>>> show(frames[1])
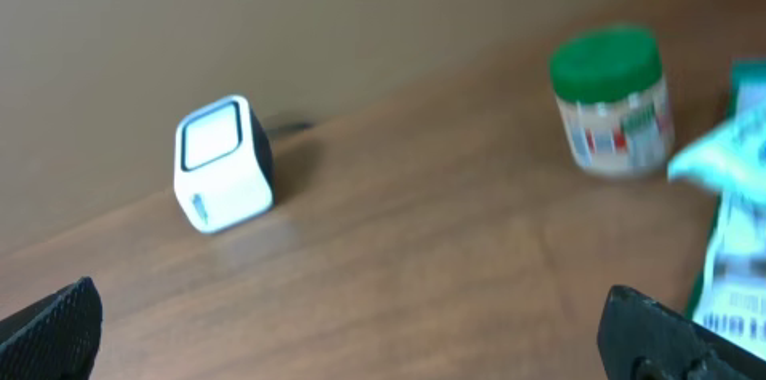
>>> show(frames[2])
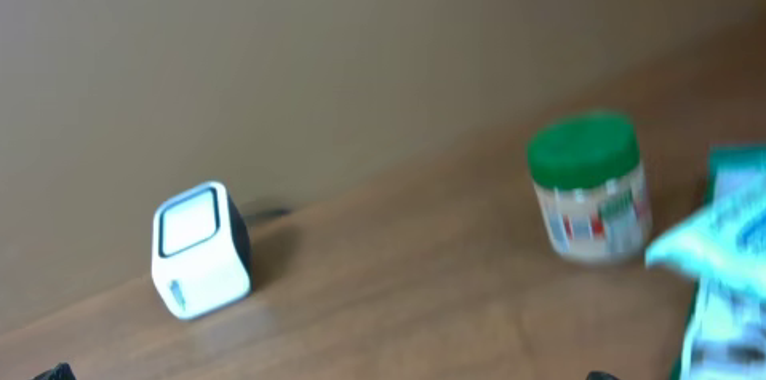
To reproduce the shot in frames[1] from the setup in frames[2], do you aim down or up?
Down
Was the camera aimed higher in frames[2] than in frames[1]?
Yes
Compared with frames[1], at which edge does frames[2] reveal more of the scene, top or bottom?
Top
